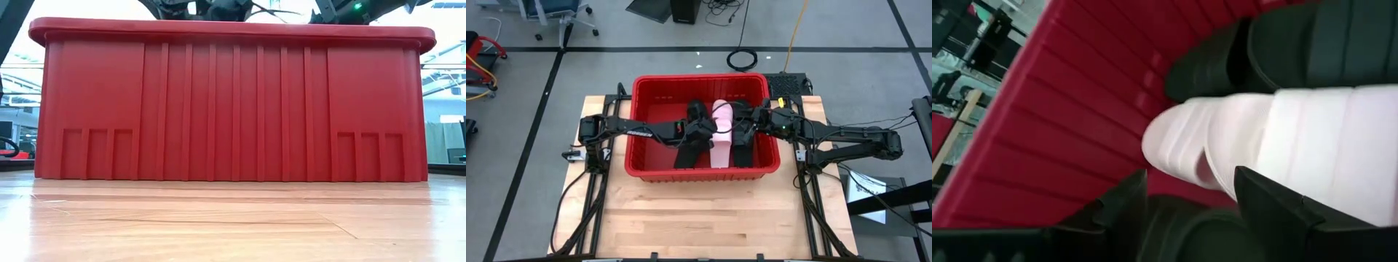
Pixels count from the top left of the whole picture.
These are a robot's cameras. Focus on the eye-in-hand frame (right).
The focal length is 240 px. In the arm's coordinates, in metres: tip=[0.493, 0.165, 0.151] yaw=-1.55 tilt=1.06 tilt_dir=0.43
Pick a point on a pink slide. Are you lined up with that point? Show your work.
Pink slide: at (1281, 138)
Going straight down, the gripper lands at: (1245, 209)
Error right in the picture ≈ 0.035 m
Error up in the picture ≈ 0.043 m
Picture right, in the arm's axes = (cos(yaw), sin(yaw)) = (cos(-1.55), sin(-1.55)) = (0.021, -1.000)
Picture up, in the arm's axes = (-sin(yaw), cos(yaw)) = (1.000, 0.021)
Move = error right * picture right + error up * picture up = 0.035 * (0.021, -1.000) + 0.043 * (1.000, 0.021) = (0.044, -0.034) m
Target = tip + move = (0.493, 0.165) + (0.044, -0.034) = (0.537, 0.131) m
Length of the move = sqrt(0.044^2 + (-0.034)^2) = 0.056 m
Lined up (within 0.02 m)? 0.056 >= 0.02, so no
